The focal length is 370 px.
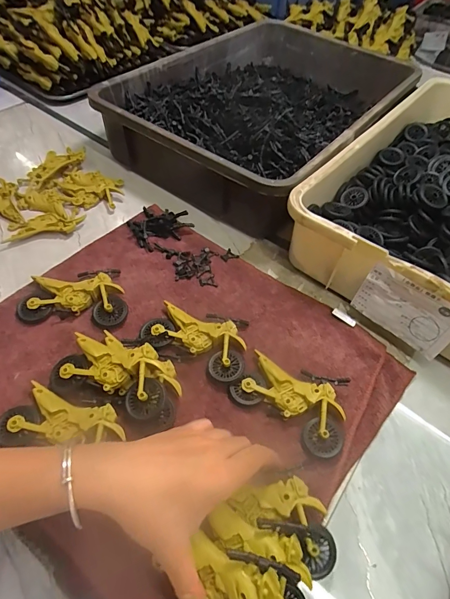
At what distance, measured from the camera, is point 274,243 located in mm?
516

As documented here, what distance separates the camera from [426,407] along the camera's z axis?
0.385 meters

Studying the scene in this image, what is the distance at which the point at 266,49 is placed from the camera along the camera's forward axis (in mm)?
789

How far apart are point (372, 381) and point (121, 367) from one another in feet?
0.841

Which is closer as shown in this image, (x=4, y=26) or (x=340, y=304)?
(x=340, y=304)

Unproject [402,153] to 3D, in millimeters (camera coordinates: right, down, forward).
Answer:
(268, -222, 561)

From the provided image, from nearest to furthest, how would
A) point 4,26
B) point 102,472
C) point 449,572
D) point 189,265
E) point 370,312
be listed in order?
point 102,472 → point 449,572 → point 370,312 → point 189,265 → point 4,26

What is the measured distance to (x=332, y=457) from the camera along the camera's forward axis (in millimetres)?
333

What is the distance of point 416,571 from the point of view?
11.81 inches

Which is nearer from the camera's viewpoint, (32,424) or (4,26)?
(32,424)

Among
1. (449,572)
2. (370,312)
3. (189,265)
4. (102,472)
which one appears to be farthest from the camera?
(189,265)

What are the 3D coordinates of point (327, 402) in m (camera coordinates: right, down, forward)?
(0.098, 0.098, 0.353)

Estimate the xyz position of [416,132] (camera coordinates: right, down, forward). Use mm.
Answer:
(316, -276, 611)

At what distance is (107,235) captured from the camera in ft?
1.612

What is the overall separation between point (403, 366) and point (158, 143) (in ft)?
1.356

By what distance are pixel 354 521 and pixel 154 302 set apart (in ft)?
0.962

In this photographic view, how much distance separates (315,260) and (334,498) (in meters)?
0.252

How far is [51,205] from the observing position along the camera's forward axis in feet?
1.677

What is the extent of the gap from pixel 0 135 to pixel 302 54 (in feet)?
1.988

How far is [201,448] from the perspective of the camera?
271 mm

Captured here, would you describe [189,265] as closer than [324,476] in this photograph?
No

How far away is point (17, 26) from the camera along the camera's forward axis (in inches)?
26.94

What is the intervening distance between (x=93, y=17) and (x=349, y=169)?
1.883 feet
